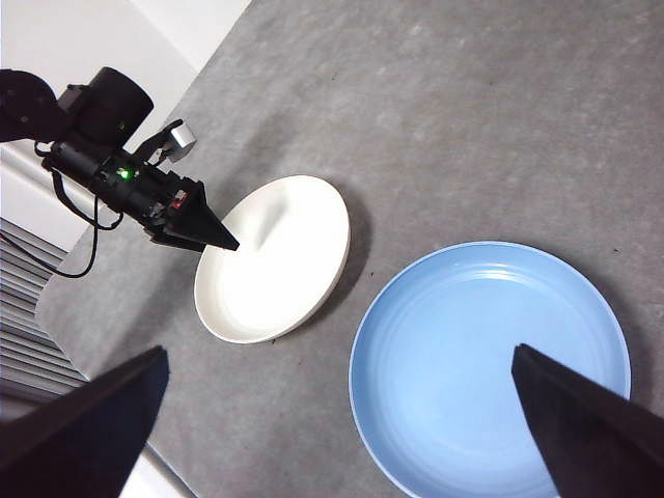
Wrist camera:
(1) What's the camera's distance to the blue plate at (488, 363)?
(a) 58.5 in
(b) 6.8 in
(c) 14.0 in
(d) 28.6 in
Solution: c
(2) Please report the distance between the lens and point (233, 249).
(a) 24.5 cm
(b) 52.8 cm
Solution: b
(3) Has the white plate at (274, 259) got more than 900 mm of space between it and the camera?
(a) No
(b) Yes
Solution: a
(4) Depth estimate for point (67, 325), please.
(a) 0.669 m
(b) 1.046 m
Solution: a
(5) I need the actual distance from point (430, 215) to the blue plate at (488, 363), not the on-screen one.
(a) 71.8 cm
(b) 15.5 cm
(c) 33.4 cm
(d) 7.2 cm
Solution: b
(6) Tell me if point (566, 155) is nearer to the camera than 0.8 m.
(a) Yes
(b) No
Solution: a
